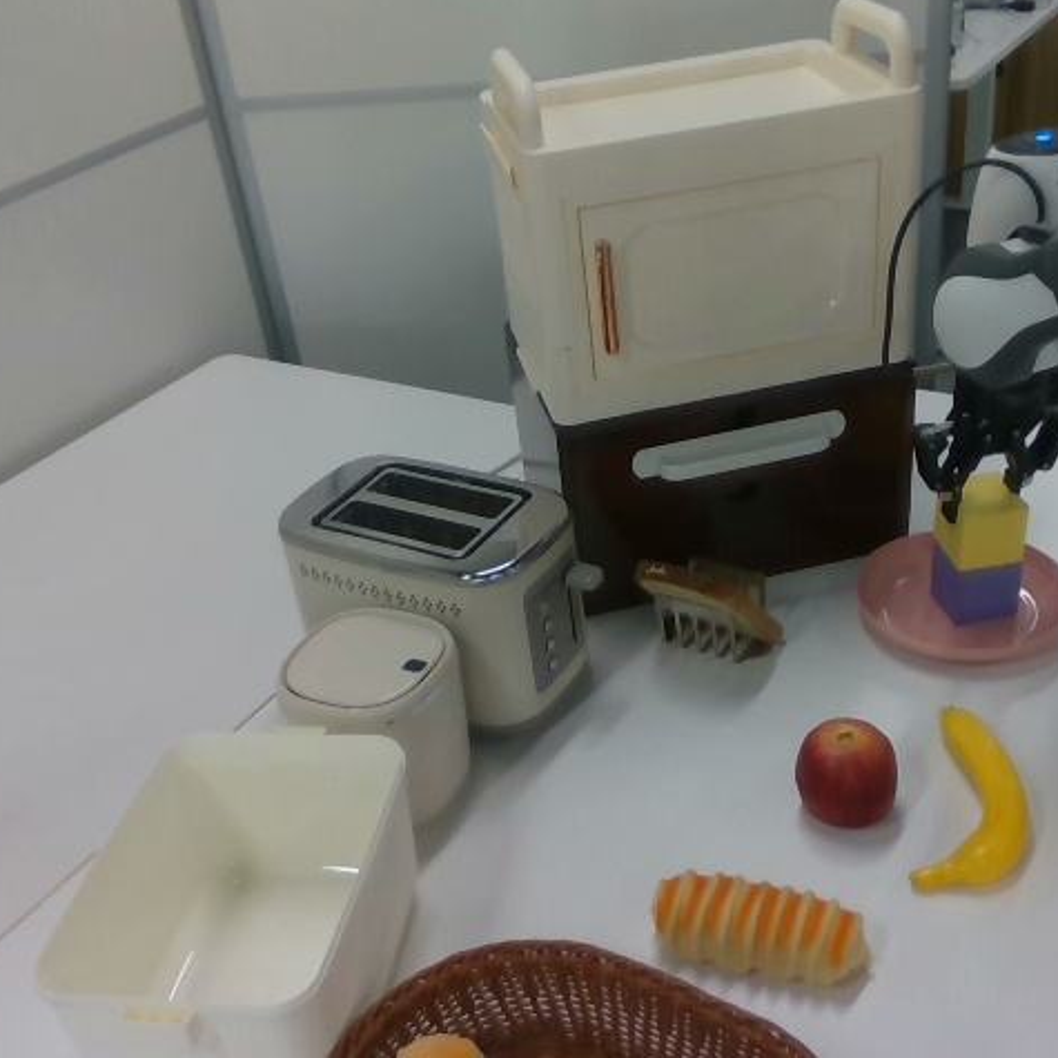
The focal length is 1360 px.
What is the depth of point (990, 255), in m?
0.93
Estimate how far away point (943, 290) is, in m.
0.96
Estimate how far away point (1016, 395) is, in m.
1.11
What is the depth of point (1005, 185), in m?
1.00
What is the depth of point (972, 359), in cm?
95.6
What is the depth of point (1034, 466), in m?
1.21
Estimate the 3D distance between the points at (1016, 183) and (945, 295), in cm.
11.4
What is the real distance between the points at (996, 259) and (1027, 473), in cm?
32.8
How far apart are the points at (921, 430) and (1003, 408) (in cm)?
7.6
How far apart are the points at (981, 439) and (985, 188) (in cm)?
22.9
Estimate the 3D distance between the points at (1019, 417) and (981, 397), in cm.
3.6
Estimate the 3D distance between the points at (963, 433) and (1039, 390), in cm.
7.3
